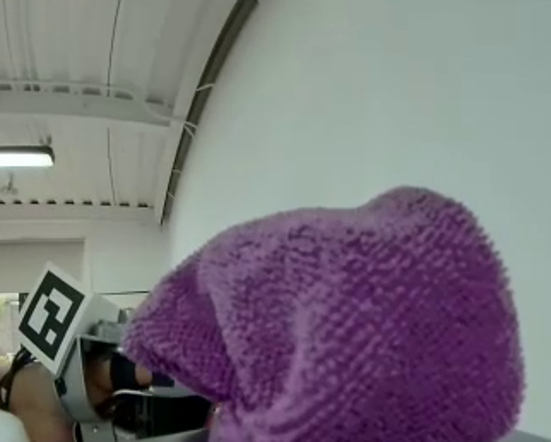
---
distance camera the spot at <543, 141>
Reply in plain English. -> Looking through the camera, the spot at <543, 141> is about 0.166 meters away.
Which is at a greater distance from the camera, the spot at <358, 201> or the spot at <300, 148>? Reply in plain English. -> Of the spot at <358, 201> and the spot at <300, 148>, the camera is farther from the spot at <300, 148>.
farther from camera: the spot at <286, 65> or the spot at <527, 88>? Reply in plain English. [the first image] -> Between the spot at <286, 65> and the spot at <527, 88>, the one lying at greater depth is the spot at <286, 65>.
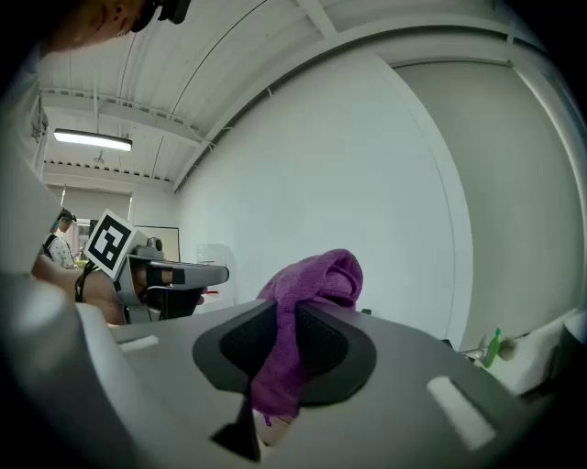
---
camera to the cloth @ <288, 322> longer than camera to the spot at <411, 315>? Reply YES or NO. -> NO.
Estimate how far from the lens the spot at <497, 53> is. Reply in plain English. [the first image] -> The spot at <497, 53> appears at a camera distance of 0.220 meters.
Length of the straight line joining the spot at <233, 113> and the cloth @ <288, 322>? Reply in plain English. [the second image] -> The 3D distance between the spot at <233, 113> and the cloth @ <288, 322> comes to 1.951 meters.
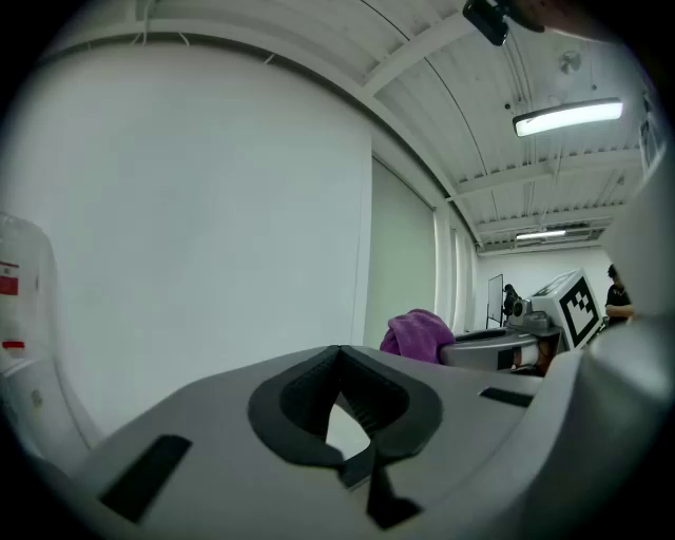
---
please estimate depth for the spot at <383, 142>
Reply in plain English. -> Seen from the camera, the spot at <383, 142> lies at a depth of 1.376 meters.
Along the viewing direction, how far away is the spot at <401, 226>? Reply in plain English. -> Looking through the camera, the spot at <401, 226> is about 1.667 meters away.
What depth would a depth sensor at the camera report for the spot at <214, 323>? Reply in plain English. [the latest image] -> The estimated depth of the spot at <214, 323> from the camera is 0.496 meters.
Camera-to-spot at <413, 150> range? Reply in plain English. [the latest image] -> The distance between the camera and the spot at <413, 150> comes out to 1.597 meters.
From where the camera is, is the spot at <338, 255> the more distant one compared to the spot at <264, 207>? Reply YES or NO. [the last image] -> YES.
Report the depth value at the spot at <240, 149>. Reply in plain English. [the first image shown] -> The range from the camera to the spot at <240, 149> is 1.042 meters.
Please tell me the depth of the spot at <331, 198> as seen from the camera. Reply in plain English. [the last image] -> The spot at <331, 198> lies at roughly 0.852 meters from the camera.
